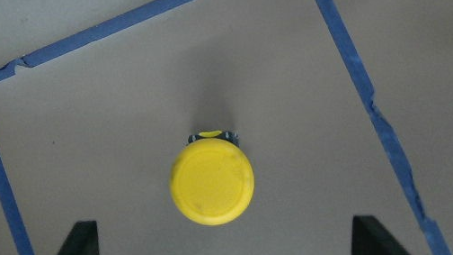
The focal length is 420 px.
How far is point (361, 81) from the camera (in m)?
0.256
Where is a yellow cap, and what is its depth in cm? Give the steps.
Position in the image: (212, 174)
Edge pixels: (181, 152), (242, 212)
Span in the image = √((242 − 181)² + (212 − 152)²) = 86 px
Actual span ≈ 3.9 cm
Depth = focal length × actual span / span in the image = 420 × 3.9 / 86 = 19.0 cm
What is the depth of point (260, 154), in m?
0.258
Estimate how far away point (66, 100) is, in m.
0.276
